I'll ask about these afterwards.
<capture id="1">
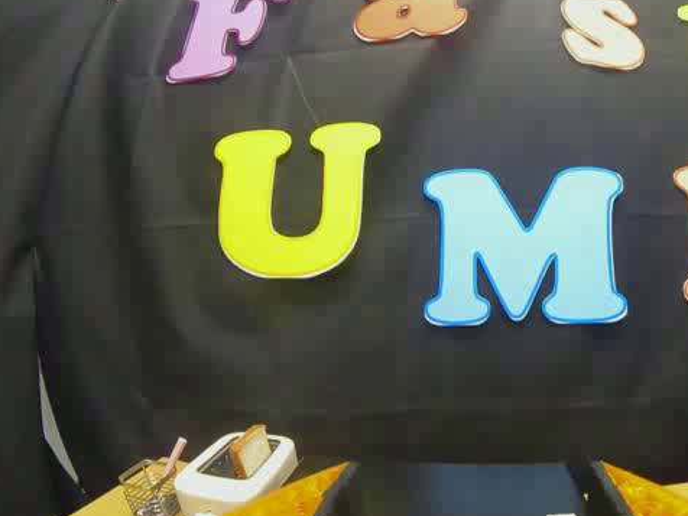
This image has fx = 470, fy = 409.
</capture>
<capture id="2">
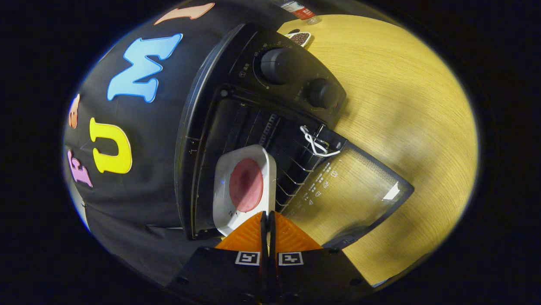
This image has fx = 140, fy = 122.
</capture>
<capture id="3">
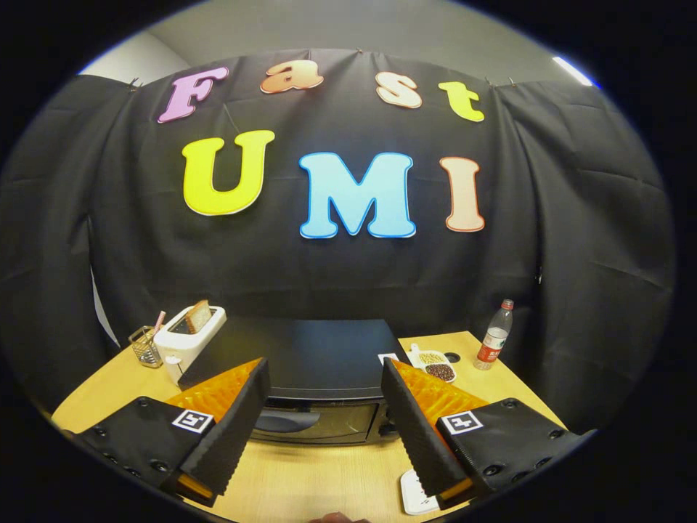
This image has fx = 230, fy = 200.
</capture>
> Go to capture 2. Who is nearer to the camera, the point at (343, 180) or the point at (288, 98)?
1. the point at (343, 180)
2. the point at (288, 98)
2
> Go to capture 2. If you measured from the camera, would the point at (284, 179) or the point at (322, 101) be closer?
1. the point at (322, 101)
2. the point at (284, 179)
1
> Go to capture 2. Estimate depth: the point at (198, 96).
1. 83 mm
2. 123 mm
1
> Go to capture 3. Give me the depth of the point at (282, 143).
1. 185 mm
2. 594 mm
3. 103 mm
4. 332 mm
2
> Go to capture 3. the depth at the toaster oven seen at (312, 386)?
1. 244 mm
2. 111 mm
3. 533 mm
1
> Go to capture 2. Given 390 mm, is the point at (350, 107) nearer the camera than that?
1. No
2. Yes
2
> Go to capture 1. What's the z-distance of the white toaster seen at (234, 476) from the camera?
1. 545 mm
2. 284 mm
1
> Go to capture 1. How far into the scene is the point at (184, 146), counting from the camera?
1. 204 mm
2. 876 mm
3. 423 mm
2
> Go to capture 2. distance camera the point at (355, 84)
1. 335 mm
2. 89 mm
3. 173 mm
3
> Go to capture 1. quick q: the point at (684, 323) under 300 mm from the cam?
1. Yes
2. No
2
